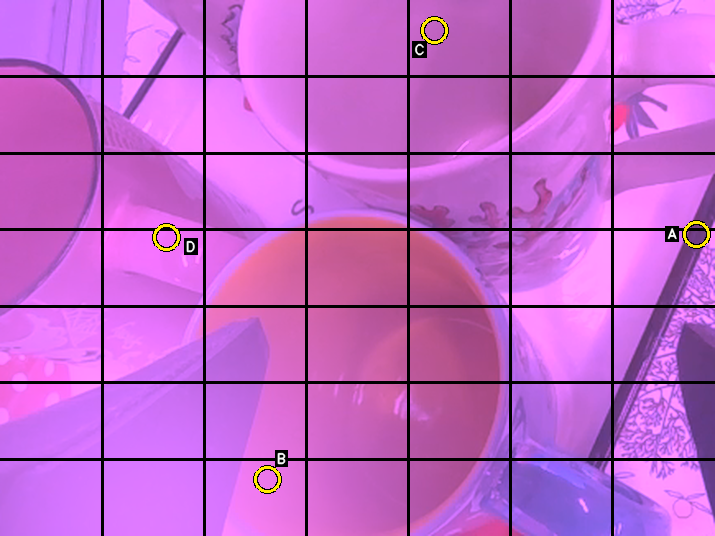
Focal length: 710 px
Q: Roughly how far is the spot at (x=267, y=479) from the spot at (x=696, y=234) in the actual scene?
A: around 0.168 metres
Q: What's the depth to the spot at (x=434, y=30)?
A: around 0.229 metres
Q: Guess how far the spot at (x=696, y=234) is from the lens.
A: around 0.242 metres
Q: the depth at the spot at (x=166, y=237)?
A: around 0.210 metres
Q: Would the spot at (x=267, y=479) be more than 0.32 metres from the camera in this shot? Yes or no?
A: no
